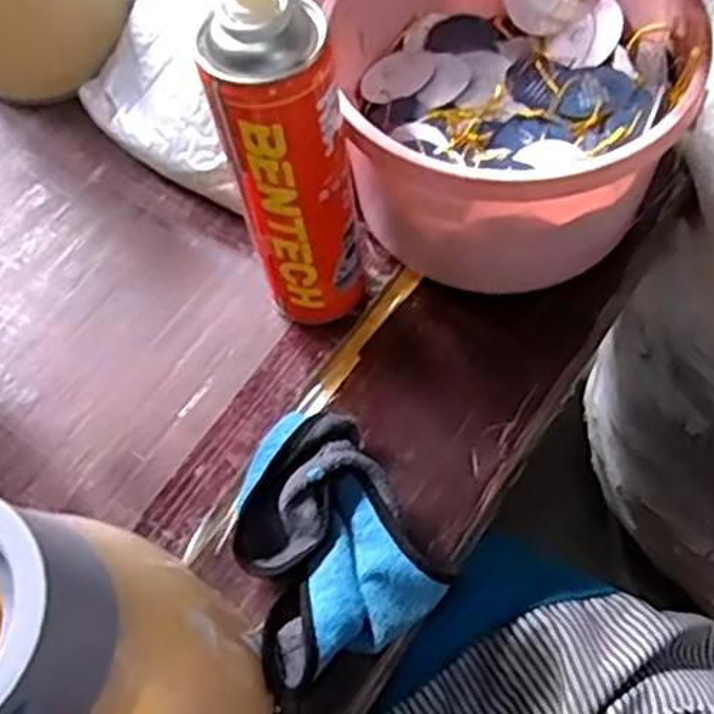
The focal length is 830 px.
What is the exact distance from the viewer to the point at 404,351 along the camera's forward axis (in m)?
0.548

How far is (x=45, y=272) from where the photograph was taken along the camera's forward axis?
1.979 ft

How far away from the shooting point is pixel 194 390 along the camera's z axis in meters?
0.546

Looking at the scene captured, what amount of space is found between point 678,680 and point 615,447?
0.419 metres

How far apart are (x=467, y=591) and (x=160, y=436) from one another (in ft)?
0.708

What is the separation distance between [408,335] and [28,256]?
285mm

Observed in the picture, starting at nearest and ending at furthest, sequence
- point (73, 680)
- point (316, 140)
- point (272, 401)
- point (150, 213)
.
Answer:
1. point (73, 680)
2. point (316, 140)
3. point (272, 401)
4. point (150, 213)

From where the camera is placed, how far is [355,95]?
1.891ft

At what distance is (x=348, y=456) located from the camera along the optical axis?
0.464 meters

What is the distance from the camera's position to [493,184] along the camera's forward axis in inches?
17.58

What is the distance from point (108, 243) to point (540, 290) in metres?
0.307

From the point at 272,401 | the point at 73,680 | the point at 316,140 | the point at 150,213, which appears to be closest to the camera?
the point at 73,680

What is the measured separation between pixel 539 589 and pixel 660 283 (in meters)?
0.306

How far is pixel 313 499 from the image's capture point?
18.16 inches

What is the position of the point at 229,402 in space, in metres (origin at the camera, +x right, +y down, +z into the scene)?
(-0.082, 0.030, 0.541)

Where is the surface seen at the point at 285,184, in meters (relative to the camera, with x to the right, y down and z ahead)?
(-0.037, -0.089, 0.443)

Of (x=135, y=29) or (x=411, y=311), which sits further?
(x=135, y=29)

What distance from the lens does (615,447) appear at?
0.893 m

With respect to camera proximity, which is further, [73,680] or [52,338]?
[52,338]

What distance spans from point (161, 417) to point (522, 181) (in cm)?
26.6

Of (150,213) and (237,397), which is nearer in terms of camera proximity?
(237,397)

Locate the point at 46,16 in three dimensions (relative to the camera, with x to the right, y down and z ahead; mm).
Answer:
(-226, -247, 636)

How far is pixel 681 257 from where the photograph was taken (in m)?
0.644
